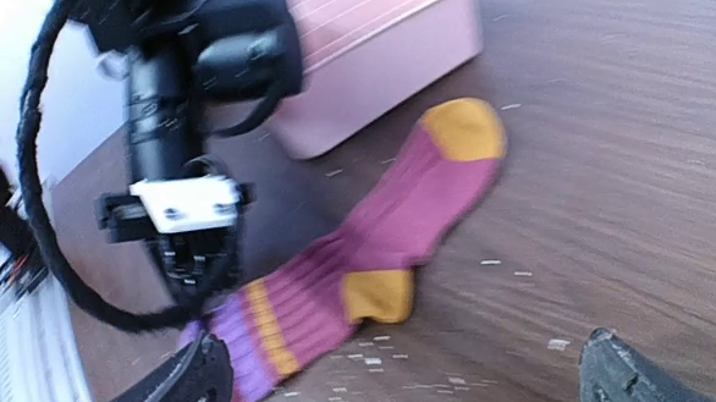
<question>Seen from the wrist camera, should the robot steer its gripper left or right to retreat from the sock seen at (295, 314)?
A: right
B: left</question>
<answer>A: right</answer>
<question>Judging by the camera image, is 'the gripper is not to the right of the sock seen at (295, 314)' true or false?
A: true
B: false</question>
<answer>B: false</answer>
